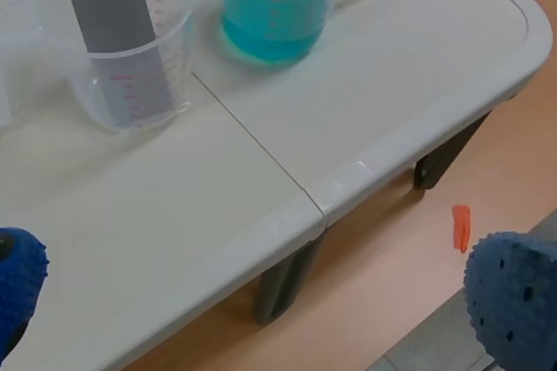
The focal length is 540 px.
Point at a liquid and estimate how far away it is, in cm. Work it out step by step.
Location: (275, 10)
Edge pixels: (224, 12), (324, 18)
Span in pixels = √((324 - 224)² + (18 - 12)²) = 100 px
True span ≈ 7.1 cm
Depth = focal length × true span / span in pixels = 540 × 7.1 / 100 = 38.3 cm
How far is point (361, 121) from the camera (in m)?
0.368
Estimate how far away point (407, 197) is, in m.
0.612
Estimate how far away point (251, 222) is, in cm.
33.2
